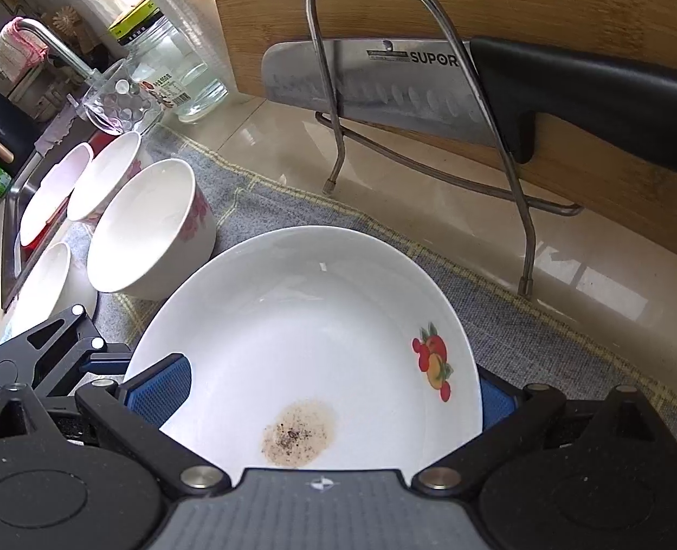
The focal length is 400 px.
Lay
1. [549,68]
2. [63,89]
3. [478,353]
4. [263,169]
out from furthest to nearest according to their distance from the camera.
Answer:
[63,89], [263,169], [478,353], [549,68]

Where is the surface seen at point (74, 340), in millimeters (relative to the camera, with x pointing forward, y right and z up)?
(201, -157, -40)

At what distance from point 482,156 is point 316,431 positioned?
0.131 m

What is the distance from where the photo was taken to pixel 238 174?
1.044 feet

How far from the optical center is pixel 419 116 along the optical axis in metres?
0.166

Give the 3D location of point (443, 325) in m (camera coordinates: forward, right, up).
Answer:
(0.121, 0.033, -0.016)

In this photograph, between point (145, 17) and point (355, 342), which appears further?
point (145, 17)

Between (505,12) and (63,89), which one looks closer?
(505,12)

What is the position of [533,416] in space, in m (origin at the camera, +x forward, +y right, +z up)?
(0.075, 0.042, -0.030)

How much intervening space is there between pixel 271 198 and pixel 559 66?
0.731 feet

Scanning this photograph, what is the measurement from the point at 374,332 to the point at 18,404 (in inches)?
4.72

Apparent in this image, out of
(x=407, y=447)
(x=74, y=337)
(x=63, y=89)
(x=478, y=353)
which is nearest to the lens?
(x=407, y=447)

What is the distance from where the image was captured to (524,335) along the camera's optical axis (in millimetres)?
172

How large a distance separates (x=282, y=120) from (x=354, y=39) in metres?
0.191

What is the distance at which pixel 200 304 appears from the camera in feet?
0.588

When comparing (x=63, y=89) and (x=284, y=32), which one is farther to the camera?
(x=63, y=89)

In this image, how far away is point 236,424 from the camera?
16.1cm

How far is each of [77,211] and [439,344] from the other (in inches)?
14.29

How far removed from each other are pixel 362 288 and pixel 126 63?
18.05 inches

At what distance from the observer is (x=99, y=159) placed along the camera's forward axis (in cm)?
37.4

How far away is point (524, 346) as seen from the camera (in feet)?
0.557

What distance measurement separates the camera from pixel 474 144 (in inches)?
6.15

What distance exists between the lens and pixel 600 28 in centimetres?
9.0
